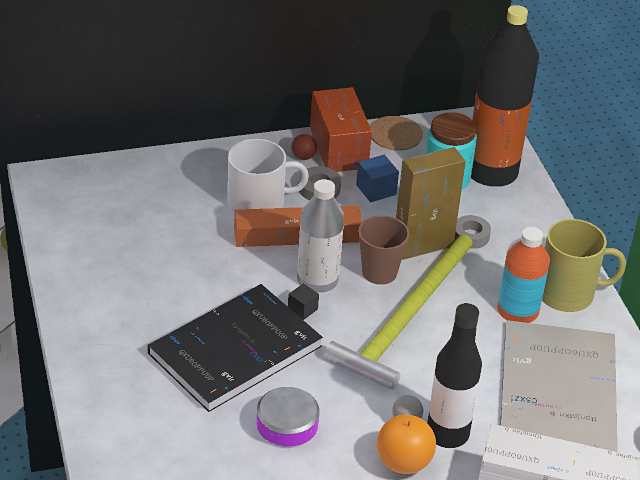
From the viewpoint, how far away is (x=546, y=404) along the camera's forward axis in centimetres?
219.5

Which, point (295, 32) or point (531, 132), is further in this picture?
point (531, 132)

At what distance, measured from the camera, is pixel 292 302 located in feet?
7.561

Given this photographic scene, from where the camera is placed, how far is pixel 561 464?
2.020 meters

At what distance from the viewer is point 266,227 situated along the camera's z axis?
7.870 feet

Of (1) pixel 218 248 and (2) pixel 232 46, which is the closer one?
(1) pixel 218 248

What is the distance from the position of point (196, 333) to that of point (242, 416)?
156mm

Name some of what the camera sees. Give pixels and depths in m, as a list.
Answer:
- can [287,416]: 2.119 m
- bottle [320,239]: 2.281 m

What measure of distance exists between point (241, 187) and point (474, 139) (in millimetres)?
380

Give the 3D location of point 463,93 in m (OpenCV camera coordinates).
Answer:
(0.254, -0.259, 2.788)

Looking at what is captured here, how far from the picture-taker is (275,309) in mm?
2294

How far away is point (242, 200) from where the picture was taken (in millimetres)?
2450

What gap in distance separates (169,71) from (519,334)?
740 mm

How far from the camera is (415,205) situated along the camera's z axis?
2.348 meters

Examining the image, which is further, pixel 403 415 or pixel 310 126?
pixel 310 126

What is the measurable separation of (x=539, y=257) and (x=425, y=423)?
0.328m

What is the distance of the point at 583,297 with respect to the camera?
2336 millimetres

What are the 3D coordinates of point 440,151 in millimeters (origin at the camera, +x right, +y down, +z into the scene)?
(179, -132, 2344)
